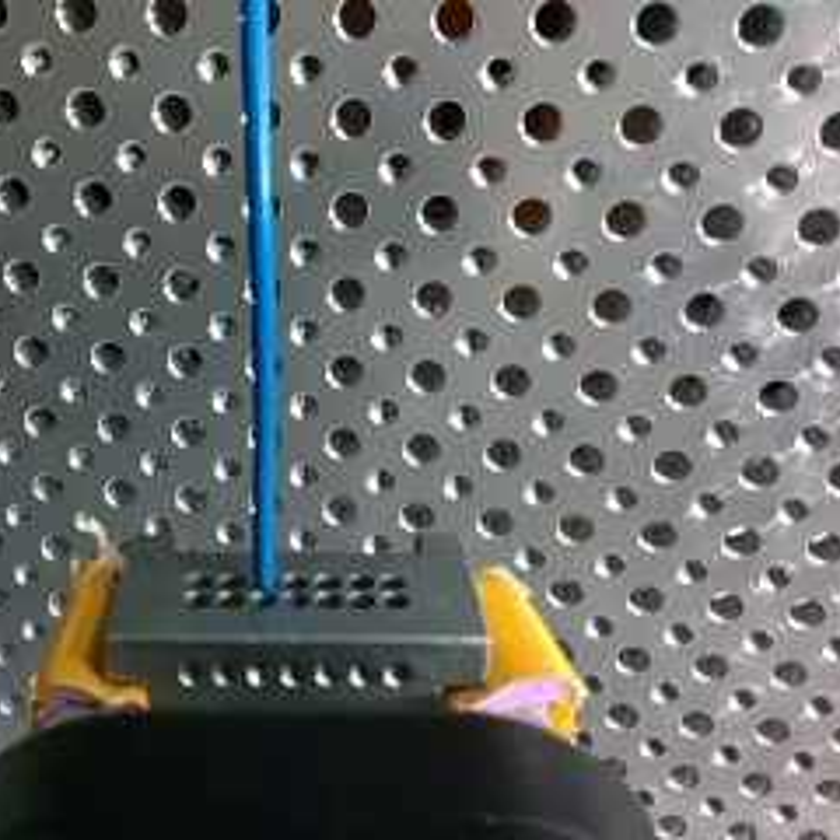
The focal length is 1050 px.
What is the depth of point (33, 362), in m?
0.272
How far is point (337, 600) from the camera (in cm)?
11.7
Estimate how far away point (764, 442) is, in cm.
25.2
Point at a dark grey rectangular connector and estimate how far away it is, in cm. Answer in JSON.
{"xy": [365, 635], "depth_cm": 11.0}
